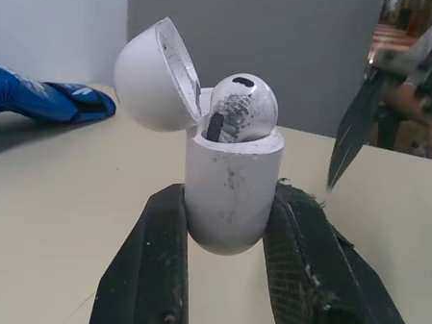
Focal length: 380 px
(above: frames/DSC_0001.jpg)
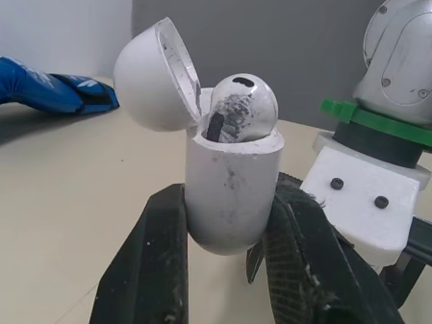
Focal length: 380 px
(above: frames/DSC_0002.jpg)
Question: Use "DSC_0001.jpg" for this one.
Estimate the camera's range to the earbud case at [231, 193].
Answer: 3.0 inches

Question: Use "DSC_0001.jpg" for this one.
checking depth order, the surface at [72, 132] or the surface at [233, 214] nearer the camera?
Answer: the surface at [233, 214]

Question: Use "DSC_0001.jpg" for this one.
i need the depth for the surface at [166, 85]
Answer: 2.8 inches

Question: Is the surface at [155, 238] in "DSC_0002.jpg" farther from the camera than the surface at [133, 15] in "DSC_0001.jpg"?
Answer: no

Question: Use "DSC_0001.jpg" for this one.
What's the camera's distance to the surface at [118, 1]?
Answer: 33.3 inches

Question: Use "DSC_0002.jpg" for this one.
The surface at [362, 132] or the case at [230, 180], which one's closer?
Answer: the case at [230, 180]

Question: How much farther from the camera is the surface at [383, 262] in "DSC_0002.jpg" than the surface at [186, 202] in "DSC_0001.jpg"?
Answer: 2.9 inches

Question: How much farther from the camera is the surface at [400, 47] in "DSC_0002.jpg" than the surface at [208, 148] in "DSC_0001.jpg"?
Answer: 4.8 inches

